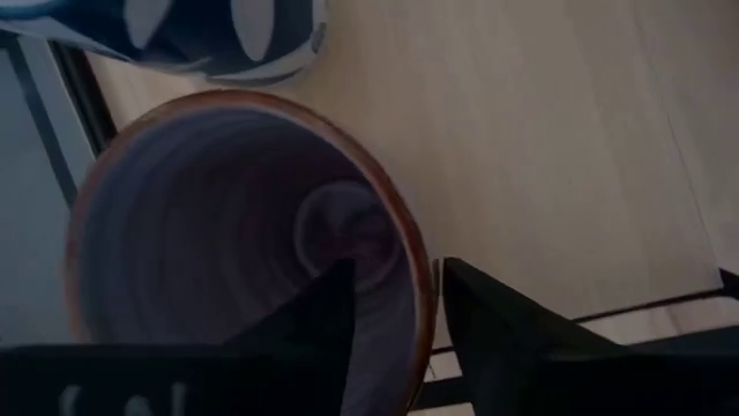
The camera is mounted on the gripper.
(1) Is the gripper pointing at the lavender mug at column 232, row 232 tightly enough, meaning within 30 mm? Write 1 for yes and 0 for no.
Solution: 0
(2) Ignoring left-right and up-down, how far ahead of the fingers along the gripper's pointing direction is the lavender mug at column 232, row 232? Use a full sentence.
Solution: The fingertips would draw even with the lavender mug at column 232, row 232 after a forward move of 2.1 cm.
